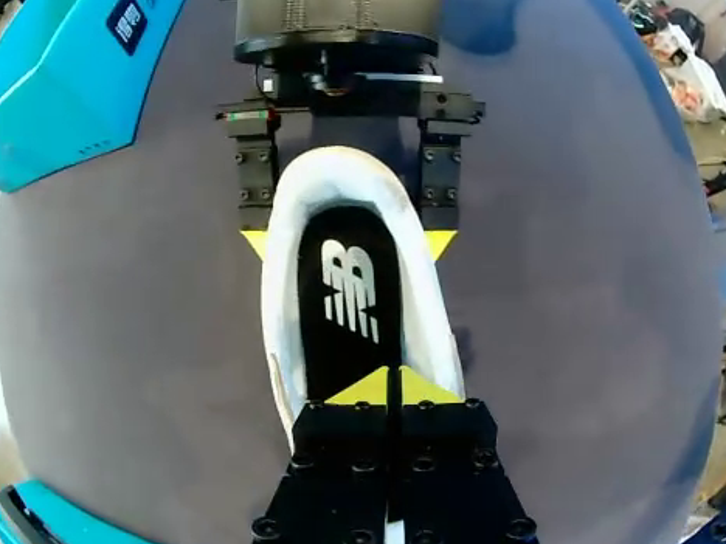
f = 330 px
(1) Which one is farther, camera-wise: the black insole at (354,299) or the surface at (328,180)?
Solution: the black insole at (354,299)
(2) How much distance separates the camera from the surface at (211,420)?
Solution: 8.6 inches
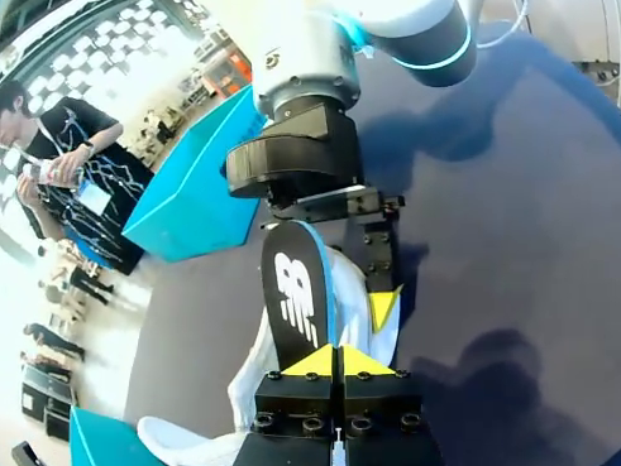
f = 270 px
(3) Which one is farther, camera-wise: the surface at (476,345) or the surface at (395,111)?
Solution: the surface at (395,111)
(4) How much distance separates the camera from the insole at (295,299)?
Solution: 6.4 inches
